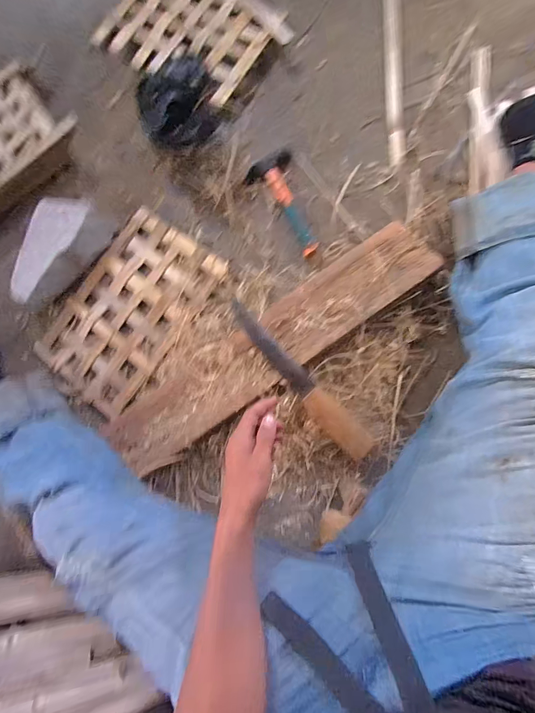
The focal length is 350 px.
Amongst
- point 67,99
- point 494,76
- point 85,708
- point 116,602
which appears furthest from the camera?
point 67,99

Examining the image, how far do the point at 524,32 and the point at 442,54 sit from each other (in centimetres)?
14.7

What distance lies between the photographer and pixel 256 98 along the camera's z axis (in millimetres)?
678

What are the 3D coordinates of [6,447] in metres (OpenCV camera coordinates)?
(-0.400, 0.140, 0.532)

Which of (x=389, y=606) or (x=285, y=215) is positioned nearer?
(x=389, y=606)

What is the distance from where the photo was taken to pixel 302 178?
649 mm

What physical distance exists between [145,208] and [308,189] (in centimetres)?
32.0

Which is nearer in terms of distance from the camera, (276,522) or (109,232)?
(276,522)

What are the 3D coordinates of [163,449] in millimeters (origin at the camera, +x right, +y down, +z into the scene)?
(-174, 155, 578)

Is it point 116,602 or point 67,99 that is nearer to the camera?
point 116,602

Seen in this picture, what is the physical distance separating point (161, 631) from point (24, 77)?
100.2 centimetres

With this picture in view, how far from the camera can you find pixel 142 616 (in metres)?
0.38

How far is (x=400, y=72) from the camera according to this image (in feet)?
2.13

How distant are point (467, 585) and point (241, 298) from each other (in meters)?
0.50

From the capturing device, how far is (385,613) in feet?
1.09

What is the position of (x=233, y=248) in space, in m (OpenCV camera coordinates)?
(-0.064, -0.202, 0.650)

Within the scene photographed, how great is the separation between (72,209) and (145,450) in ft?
1.55

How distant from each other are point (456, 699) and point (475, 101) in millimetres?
856

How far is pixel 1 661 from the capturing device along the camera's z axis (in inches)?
22.71

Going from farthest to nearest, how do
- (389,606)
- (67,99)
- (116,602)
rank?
(67,99), (116,602), (389,606)

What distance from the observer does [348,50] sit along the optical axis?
2.207ft

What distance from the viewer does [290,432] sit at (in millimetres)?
589

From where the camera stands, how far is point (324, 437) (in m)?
0.59
